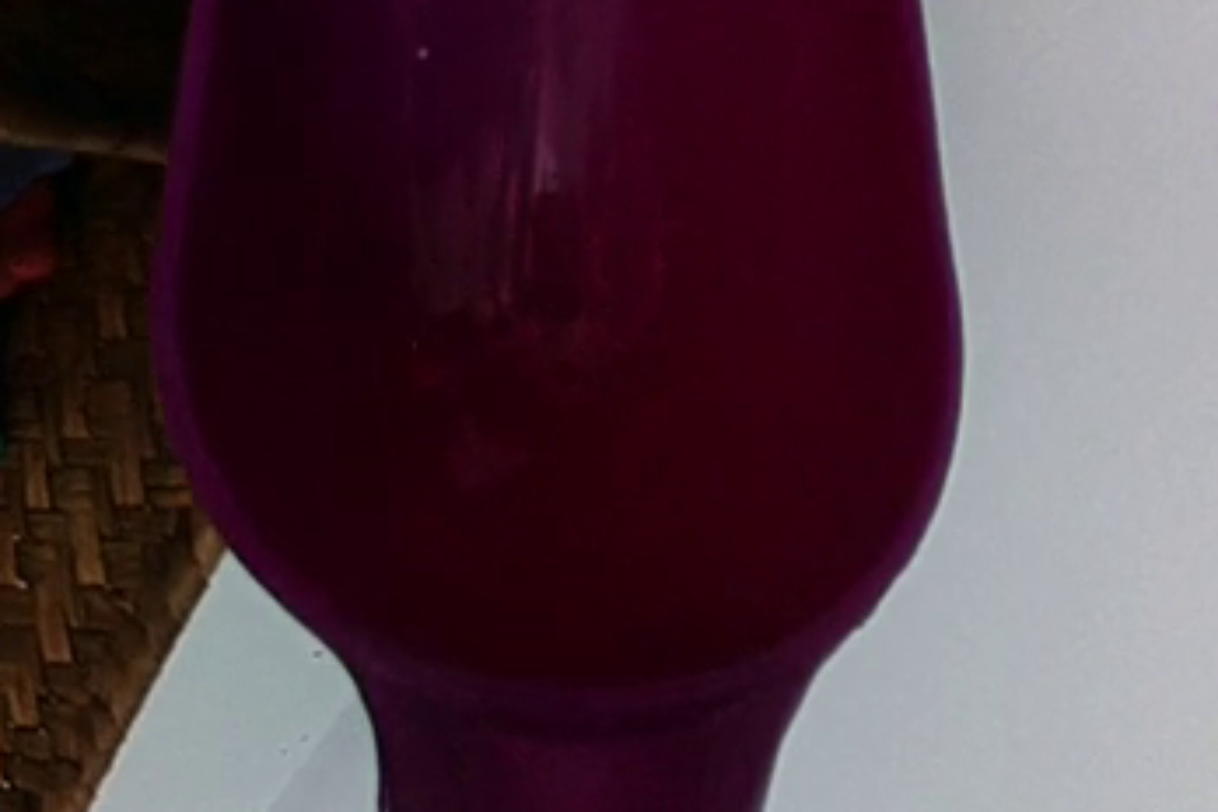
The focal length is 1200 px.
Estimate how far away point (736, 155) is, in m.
0.10
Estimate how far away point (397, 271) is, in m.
0.10
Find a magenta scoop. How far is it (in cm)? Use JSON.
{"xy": [558, 194], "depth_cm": 10.2}
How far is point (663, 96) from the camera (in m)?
0.10
